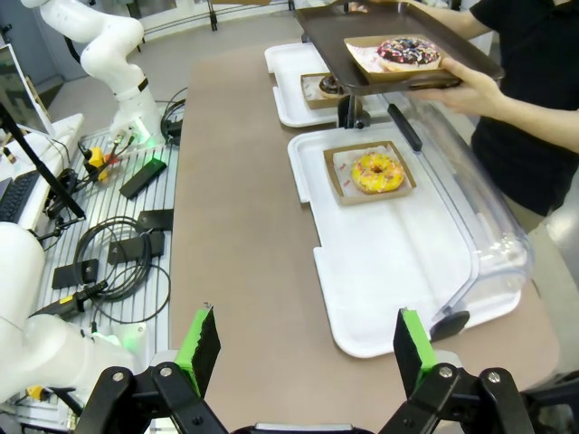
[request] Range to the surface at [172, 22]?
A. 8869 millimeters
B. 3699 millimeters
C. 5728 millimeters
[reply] B. 3699 millimeters
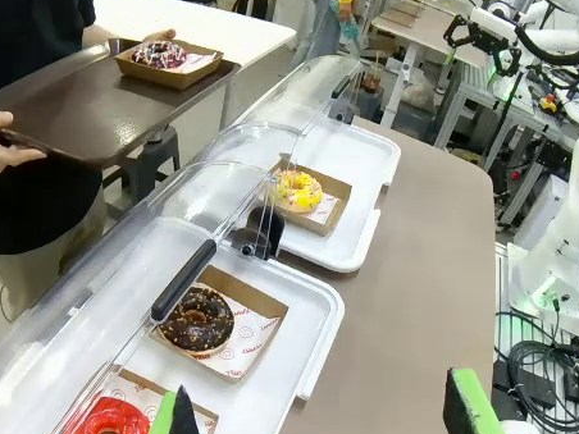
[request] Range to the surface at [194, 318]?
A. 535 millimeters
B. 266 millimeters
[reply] A. 535 millimeters
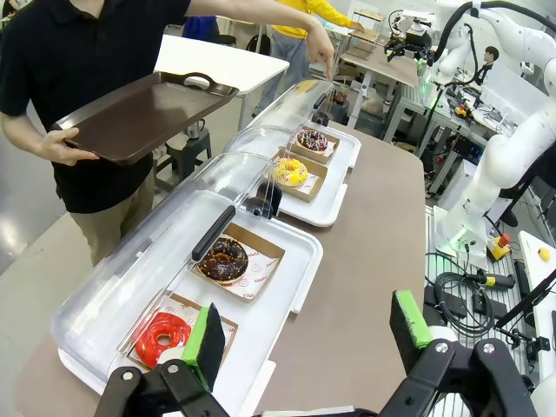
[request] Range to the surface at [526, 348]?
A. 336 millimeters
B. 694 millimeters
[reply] B. 694 millimeters
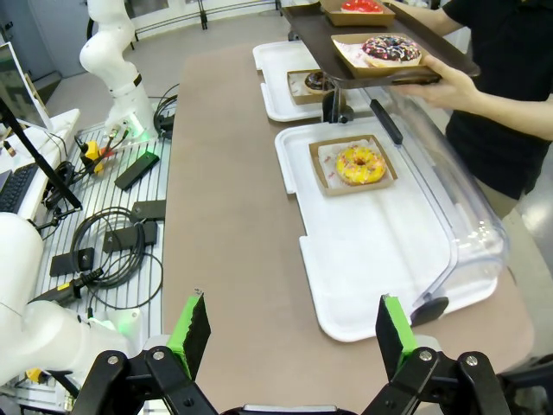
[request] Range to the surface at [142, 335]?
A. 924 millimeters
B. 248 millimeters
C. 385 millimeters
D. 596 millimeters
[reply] D. 596 millimeters
